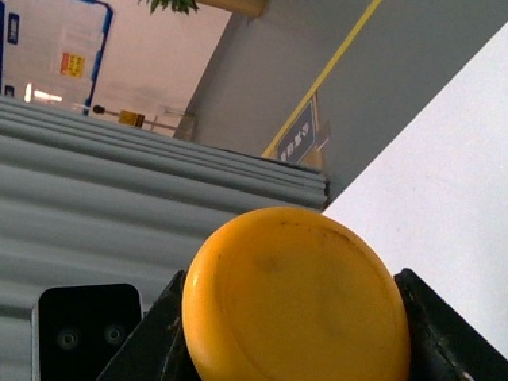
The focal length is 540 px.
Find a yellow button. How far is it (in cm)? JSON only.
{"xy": [295, 322], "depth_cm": 7.6}
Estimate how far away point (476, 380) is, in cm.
7.0
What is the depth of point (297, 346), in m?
0.074
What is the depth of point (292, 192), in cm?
228.5
